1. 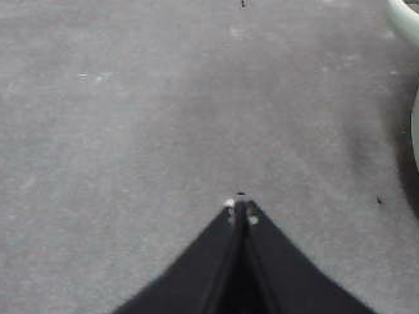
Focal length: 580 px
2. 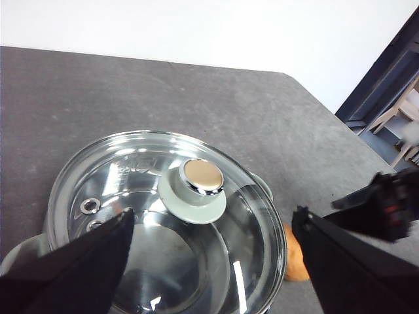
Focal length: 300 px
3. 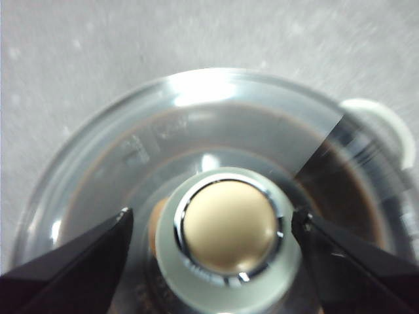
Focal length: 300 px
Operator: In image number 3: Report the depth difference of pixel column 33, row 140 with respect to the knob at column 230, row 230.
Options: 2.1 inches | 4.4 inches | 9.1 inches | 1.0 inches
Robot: 9.1 inches
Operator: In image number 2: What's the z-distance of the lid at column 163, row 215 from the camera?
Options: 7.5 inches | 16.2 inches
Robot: 16.2 inches
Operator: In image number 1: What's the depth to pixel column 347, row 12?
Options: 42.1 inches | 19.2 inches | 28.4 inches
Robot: 19.2 inches
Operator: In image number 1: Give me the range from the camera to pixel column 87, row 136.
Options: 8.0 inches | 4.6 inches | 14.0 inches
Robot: 14.0 inches
